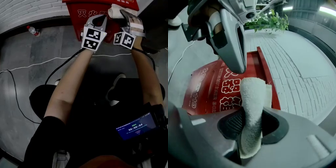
Please give distance of the spot at [283, 109] from the white brick wall seen at [289, 78]. Use metres.
Roughly 0.274 meters.

which is deeper the spot at [239, 77] or the rolled white cloth seen at [252, 98]
The spot at [239, 77].

From the camera, how far is the white brick wall seen at [289, 78] in metres?
Roughly 0.380 meters.

Estimate the distance between the camera and the red fire extinguisher box seen at [212, 88]. Use metres.
Roughly 0.162 meters.

